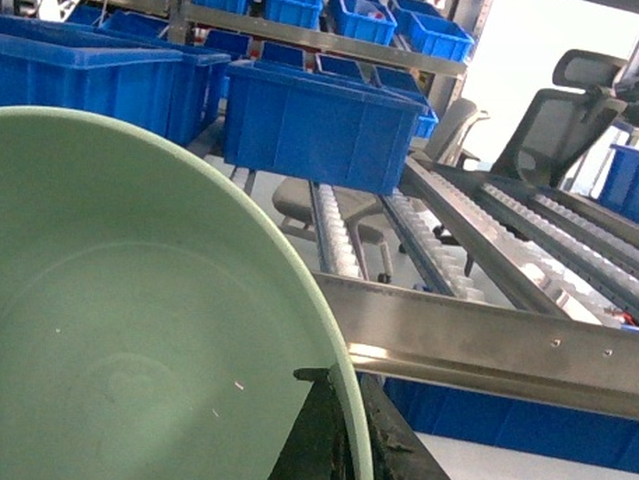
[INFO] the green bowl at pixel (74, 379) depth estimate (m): 0.125
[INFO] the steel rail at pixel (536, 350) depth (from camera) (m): 0.596
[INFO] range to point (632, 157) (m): 1.448
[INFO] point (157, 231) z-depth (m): 0.117
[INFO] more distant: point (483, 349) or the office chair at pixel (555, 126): office chair at pixel (555, 126)
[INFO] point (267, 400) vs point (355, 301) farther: point (355, 301)
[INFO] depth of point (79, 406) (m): 0.124
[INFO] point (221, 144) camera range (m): 1.034
